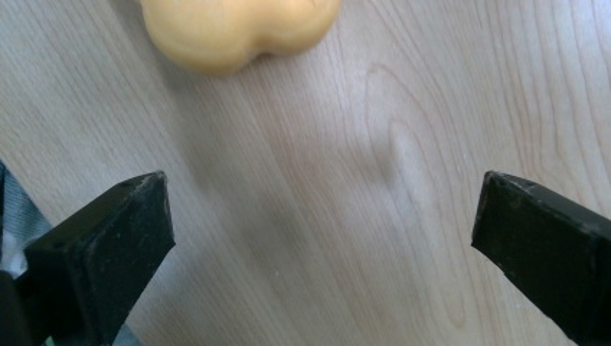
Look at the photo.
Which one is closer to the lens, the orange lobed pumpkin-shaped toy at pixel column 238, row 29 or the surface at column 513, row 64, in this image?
orange lobed pumpkin-shaped toy at pixel column 238, row 29
